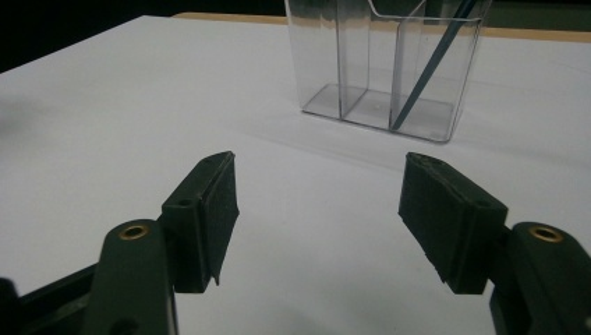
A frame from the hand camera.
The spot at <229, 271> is 0 millimeters above the table.
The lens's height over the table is 148 millimeters.
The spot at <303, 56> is 54 millimeters above the table.
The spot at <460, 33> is 80 millimeters above the table.
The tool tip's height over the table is 68 millimeters.
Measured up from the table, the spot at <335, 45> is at 66 millimeters.
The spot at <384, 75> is 49 millimeters above the table.
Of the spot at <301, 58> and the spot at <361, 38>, the spot at <301, 58> is lower.
